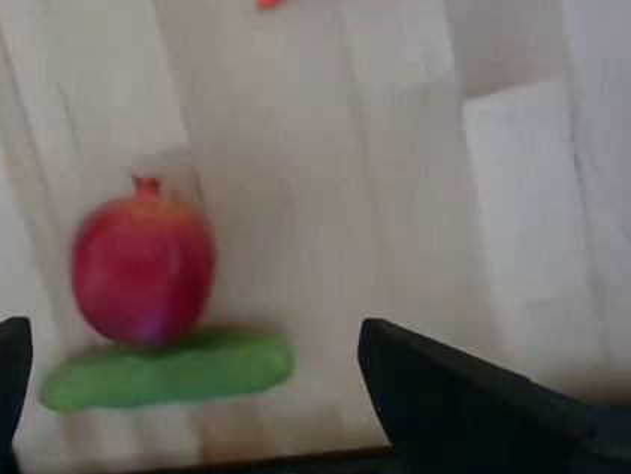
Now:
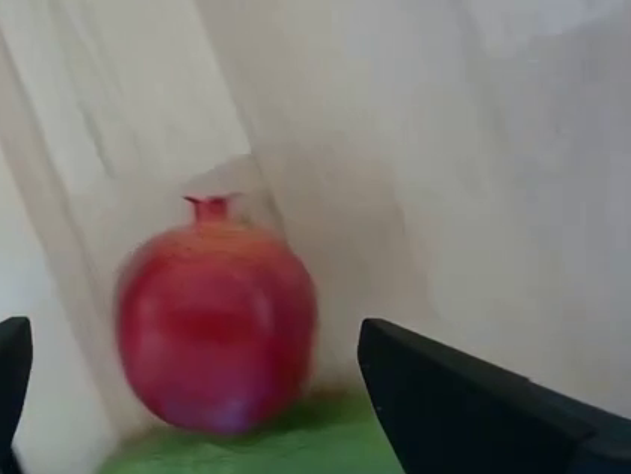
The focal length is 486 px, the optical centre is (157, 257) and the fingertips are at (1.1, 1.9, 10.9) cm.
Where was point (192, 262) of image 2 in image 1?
[130, 225]
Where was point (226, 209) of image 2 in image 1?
[159, 189]
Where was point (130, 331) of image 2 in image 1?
[82, 269]
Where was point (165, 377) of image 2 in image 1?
[106, 305]
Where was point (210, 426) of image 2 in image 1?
[135, 344]
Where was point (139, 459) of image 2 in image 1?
[79, 366]
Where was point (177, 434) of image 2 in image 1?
[110, 348]
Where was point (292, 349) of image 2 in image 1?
[194, 290]
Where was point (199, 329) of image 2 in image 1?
[133, 273]
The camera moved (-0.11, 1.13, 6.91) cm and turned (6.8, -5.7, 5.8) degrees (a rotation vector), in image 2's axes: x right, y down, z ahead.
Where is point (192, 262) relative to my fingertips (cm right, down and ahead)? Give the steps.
Match in image 1: (130, 225)
Lens distortion: small
With the camera's turn undone = (130, 225) rotated by (-6.8, 5.7, -5.8) degrees = (178, 283)
Disparity in y = 283 − 262 = 21 px
Pixels from centre = 283 − 257 = 26 px
Depth = (focal length × move down − pixels from centre × move ahead) ÷ disparity = (486 × 1.13 − 26 × 6.91) ÷ 21 = (549.18 − 179.66) ÷ 21 = 369.52 ÷ 21 = 17.6 cm
Right of the camera = (x − centre x) × depth ÷ focal length = (192 − 157) × 17.6 ÷ 486 = 1.3 cm
Down from the camera = (y − centre y) × depth ÷ focal length = (262 − 257) × 17.6 ÷ 486 = 0.2 cm
Offset = (right, down, depth) − fingertips = (1.3, 0.2, 17.6) − (1.1, 1.9, 10.9) = (0.2, -1.7, 6.7) cm
Between the fingers? no
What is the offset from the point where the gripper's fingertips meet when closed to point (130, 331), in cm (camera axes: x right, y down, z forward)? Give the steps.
Match in image 1: (82, 269)
Lens distortion: small
With the camera's turn undone = (82, 269) rotated by (-6.8, 5.7, -5.8) degrees = (135, 332)
Disparity in x = 135 − 130 = 5 px, too small to triangulate
Depth by eye ≈ 17.3 cm
Right of the camera = (x − centre x) × depth ÷ focal length = (130 − 157) × 17.3 ÷ 486 = -1.0 cm
Down from the camera = (y − centre y) × depth ÷ focal length = (331 − 257) × 17.3 ÷ 486 = 2.6 cm
Offset = (right, down, depth) − fingertips = (-1.0, 2.6, 17.3) − (1.1, 1.9, 10.9) = (-2.1, 0.7, 6.4) cm
Between the fingers? no
